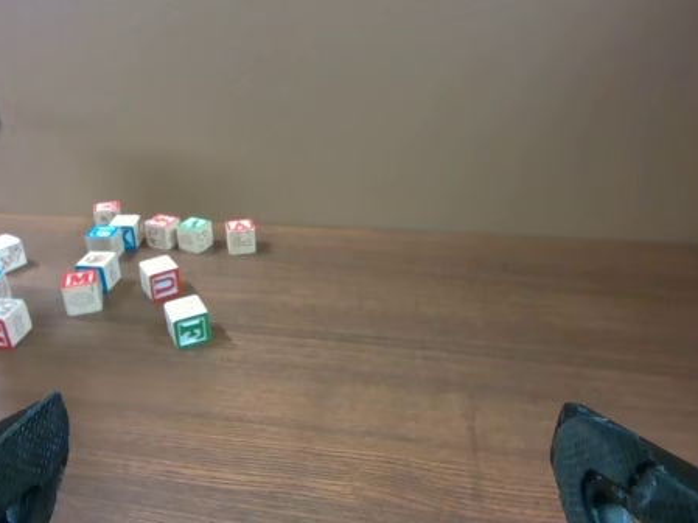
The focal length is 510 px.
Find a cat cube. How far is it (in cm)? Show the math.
Pixel: (188, 326)
Endpoints: (183, 298), (193, 346)
Size in the image = √((193 - 183)² + (346 - 298)²) = 49 px
Actual size ≈ 4.0 cm
Depth = focal length × actual size / size in the image = 510 × 4.0 / 49 = 41.6 cm
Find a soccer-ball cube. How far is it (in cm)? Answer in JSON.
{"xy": [2, 251], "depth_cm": 52.2}
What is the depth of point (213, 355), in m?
0.408
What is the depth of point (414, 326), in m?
0.445
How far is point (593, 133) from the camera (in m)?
0.554
